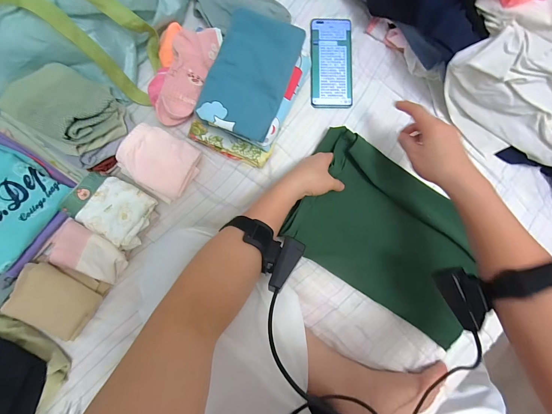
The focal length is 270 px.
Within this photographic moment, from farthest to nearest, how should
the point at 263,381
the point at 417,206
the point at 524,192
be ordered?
the point at 524,192 → the point at 417,206 → the point at 263,381

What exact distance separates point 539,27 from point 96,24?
23.93 inches

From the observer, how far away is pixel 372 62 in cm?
48.4

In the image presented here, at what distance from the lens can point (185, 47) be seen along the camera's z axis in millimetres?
420

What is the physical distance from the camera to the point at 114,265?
0.398m

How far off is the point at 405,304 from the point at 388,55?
451 mm

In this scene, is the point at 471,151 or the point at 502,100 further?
the point at 471,151

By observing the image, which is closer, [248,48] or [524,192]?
[248,48]

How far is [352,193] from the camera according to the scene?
46.1 cm

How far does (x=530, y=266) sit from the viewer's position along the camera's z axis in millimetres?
259

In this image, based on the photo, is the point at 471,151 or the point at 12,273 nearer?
the point at 12,273

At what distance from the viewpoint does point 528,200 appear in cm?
49.1

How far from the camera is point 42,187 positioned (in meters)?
0.396

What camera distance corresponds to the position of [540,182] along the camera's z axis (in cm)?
49.0

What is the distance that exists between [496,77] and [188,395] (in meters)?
0.528

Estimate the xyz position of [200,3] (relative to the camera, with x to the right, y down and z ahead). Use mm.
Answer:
(-126, -341, 444)

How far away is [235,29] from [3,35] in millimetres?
295

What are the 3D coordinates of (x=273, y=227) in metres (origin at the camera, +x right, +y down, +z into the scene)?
(-0.003, 0.026, 0.346)

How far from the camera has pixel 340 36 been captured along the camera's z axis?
0.477 m

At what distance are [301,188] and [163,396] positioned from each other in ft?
0.899

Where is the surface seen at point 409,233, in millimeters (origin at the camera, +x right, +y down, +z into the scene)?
(232, 47, 462)

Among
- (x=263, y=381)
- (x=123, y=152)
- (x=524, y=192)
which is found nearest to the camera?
(x=263, y=381)

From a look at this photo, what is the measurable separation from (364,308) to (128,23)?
0.581 meters
